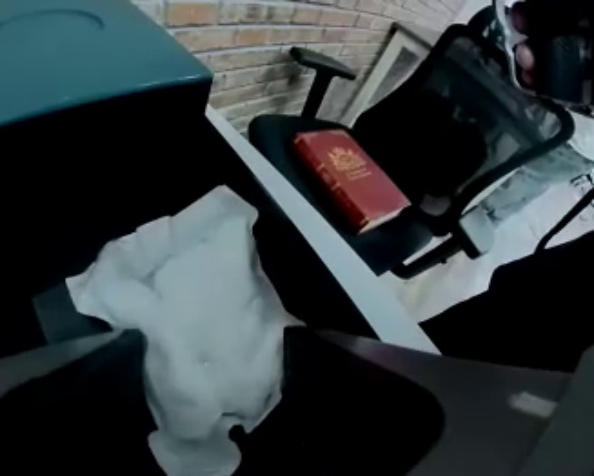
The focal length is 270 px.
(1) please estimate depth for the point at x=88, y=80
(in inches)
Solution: About 3.4 inches.
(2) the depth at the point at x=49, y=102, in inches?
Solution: About 2.8 inches.
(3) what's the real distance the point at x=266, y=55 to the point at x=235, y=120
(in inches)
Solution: About 8.6 inches.
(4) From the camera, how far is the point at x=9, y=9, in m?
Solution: About 0.082 metres.
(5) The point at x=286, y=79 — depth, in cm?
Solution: About 79.5 centimetres.
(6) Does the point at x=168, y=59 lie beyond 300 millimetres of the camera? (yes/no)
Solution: No.
